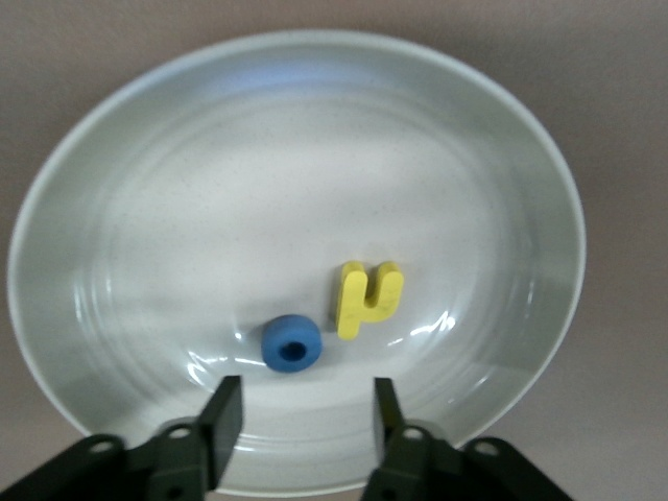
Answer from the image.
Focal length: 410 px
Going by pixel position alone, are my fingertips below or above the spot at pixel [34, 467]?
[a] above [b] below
a
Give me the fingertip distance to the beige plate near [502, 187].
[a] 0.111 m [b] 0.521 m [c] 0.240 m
a
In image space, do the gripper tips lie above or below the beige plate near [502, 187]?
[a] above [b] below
b
